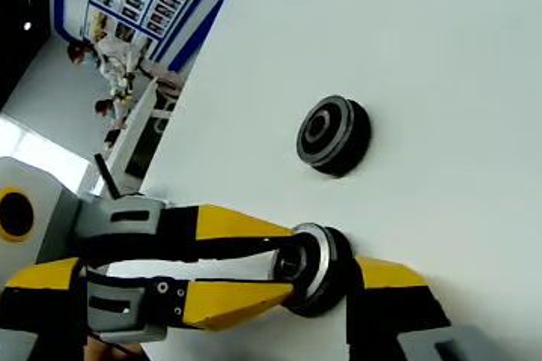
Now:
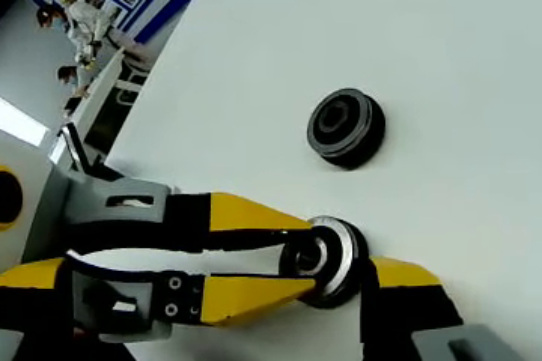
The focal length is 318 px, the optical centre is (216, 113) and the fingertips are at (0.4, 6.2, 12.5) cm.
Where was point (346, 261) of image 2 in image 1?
[323, 265]
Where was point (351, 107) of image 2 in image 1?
[332, 115]
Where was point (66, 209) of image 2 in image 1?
[77, 226]
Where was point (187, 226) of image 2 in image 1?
[177, 236]
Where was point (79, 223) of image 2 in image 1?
[87, 237]
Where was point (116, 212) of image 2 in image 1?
[119, 227]
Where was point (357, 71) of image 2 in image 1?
[345, 78]
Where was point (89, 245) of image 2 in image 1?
[100, 257]
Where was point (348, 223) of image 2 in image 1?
[331, 228]
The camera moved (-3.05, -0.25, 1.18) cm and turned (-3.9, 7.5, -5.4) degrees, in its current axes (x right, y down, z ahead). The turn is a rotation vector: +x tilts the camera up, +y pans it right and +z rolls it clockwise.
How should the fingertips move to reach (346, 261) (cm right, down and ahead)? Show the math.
Same point in image 1: (323, 265)
Lens distortion: too large to triangulate
Estimated depth ~ 11.3 cm
Right of the camera ~ 5.3 cm
Down from the camera ~ 6.1 cm
Offset = (right, down, depth) - fingertips = (5.3, 6.1, 11.3) - (0.4, 6.2, 12.5) = (4.9, -0.1, -1.2) cm
Between the fingers? maybe
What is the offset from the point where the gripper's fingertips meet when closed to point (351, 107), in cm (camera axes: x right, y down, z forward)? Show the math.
Same point in image 1: (332, 115)
Lens distortion: small
Without the rotation = (332, 115) rotated by (3.9, -7.5, 5.4) degrees = (287, 102)
Disparity in x = 287 - 351 = -64 px
Pixels from centre = 287 - 216 = 71 px
Depth = (focal length * move right - pixels from centre * move ahead) / disparity = (318 * (-3.05) - 71 * 1.18) / (-64) = (-969.9 - 83.78) / (-64) = -1053.68 / (-64) = 16.5 cm
Right of the camera ~ 7.4 cm
Down from the camera ~ -0.3 cm
Offset = (right, down, depth) - fingertips = (7.4, -0.3, 16.5) - (0.4, 6.2, 12.5) = (7.0, -6.5, 4.0) cm
Between the fingers? no
